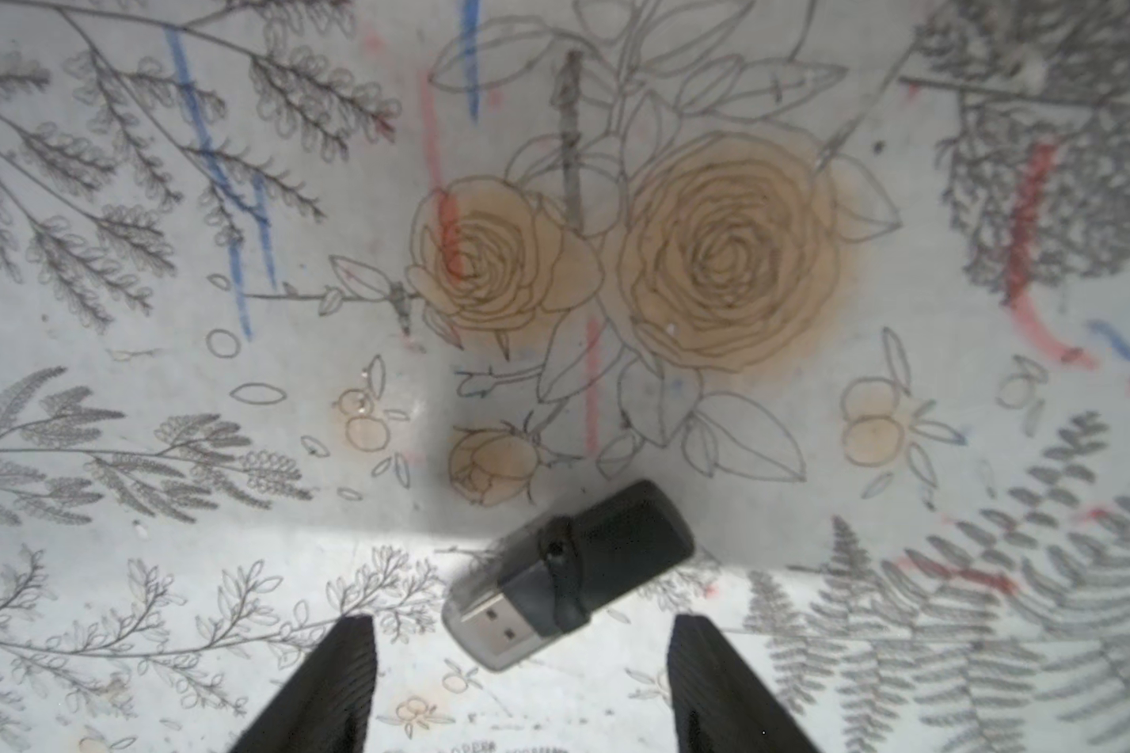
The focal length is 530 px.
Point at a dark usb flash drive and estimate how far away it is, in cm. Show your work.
Location: (595, 553)
Edge pixels: (457, 642), (672, 504)
Size in the image = √((672 − 457)² + (642 − 504)²) = 255 px
Real size ≈ 5.4 cm
Depth = focal length × real size / size in the image = 530 × 5.4 / 255 = 11.2 cm
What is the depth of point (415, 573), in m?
0.119
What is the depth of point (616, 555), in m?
0.105
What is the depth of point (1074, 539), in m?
0.104
